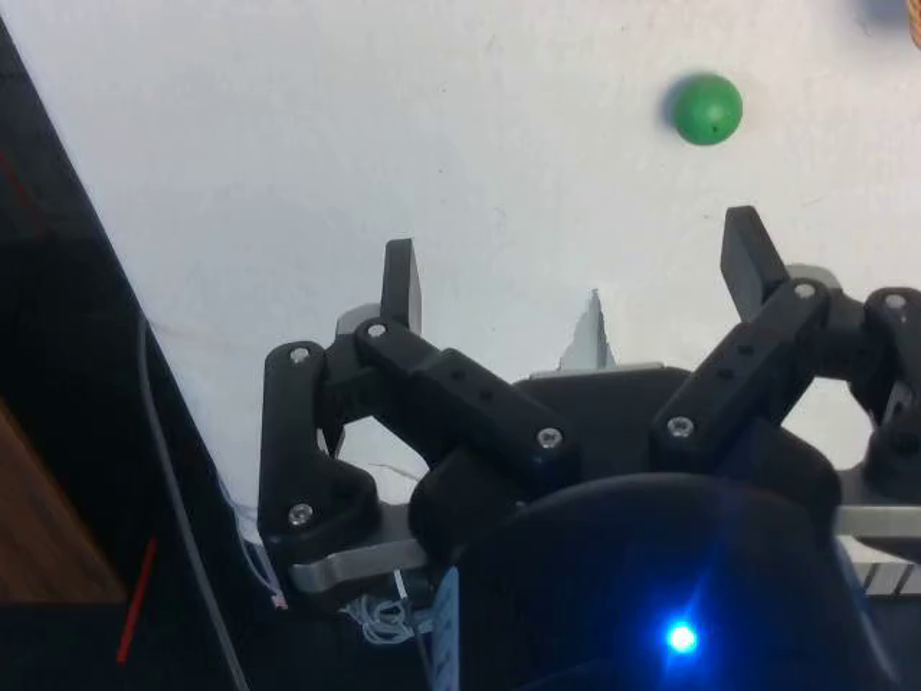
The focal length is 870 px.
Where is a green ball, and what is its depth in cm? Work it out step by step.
Location: (708, 107)
Edges: (708, 75), (708, 144)
Size in the image = 144 − 75 = 69 px
True size ≈ 4.2 cm
Depth = focal length × true size / size in the image = 870 × 4.2 / 69 = 53.0 cm
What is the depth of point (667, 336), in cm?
73.7
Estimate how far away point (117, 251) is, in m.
0.681
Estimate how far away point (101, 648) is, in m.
1.106
